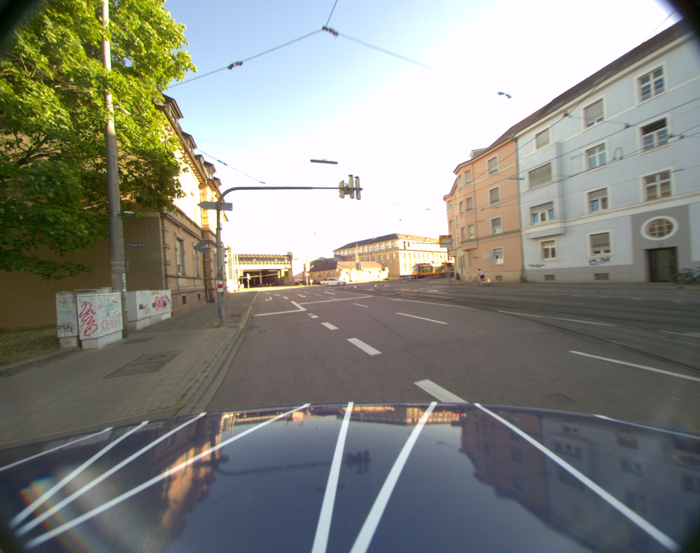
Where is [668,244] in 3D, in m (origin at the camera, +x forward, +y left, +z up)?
(15.88, -20.51, 2.26)

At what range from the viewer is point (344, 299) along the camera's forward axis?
19.1 metres

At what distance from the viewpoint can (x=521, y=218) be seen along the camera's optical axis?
81.5ft

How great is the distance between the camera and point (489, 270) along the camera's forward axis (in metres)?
28.6

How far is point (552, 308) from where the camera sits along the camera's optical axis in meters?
9.53

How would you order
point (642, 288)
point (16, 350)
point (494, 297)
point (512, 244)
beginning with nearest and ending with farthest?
point (16, 350)
point (494, 297)
point (642, 288)
point (512, 244)

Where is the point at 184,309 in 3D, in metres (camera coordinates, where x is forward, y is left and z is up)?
(14.27, 9.67, -1.72)

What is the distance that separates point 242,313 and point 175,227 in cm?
617

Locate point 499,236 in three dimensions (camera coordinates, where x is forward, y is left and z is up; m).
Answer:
(27.14, -16.36, 4.75)

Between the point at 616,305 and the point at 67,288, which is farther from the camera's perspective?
the point at 67,288

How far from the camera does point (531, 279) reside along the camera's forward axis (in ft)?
79.5

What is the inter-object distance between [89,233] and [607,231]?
29.5m

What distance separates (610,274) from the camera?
18.6 metres

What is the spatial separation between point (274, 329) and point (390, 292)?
1524cm

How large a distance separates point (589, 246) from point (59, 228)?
29.6 meters

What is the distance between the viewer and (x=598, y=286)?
718 inches

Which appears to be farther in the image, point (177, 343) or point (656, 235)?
point (656, 235)

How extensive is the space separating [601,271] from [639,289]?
3496mm

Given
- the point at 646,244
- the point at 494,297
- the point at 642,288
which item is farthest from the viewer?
the point at 646,244

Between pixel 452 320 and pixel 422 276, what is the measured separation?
2132 inches

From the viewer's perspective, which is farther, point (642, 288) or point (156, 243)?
point (642, 288)

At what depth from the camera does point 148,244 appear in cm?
1180

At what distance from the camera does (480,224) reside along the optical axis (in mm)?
29367
